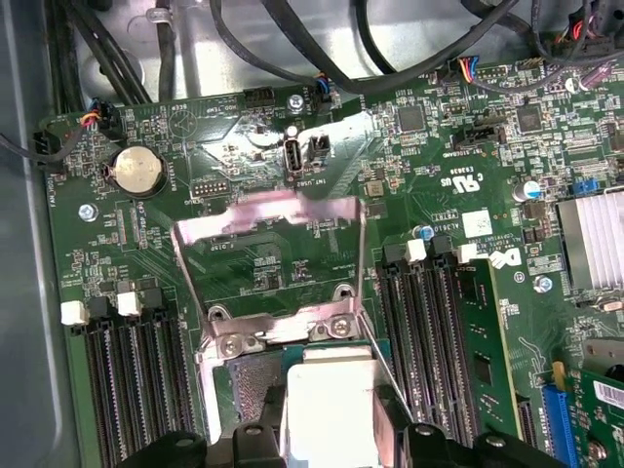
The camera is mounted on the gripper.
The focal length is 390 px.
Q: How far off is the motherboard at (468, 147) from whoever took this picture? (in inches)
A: 7.1 inches
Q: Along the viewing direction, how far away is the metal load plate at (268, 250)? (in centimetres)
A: 17.0 centimetres
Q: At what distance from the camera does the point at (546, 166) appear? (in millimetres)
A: 184 millimetres
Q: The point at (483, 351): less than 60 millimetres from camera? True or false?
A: False
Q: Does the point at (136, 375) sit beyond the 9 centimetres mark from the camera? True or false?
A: True
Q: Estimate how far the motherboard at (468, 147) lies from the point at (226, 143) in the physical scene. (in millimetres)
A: 112 millimetres
